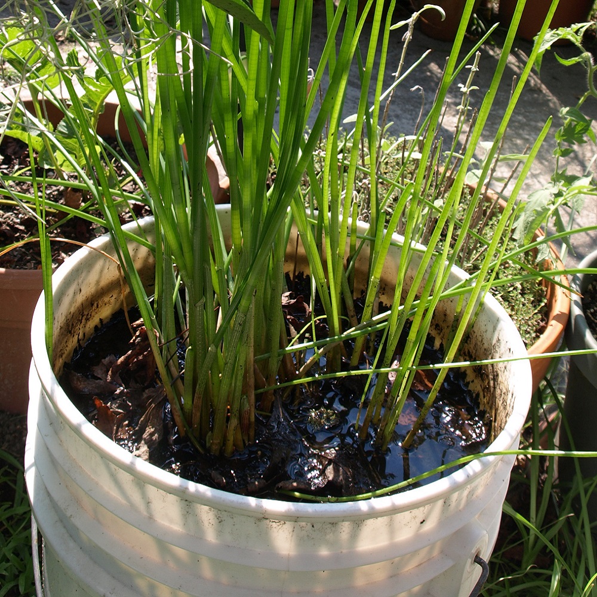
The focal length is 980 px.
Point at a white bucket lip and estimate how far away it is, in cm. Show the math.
Location: (267, 503)
Opposite edges: (34, 403), (514, 446)
Size in pixels = √((514 − 34)² + (446 − 403)²) = 482 px
Actual size ≈ 27.4 cm
Depth = focal length × actual size / size in pixels = 980 × 27.4 / 482 = 55.7 cm
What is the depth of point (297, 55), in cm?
54.8
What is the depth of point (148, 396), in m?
0.721
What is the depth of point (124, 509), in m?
0.579
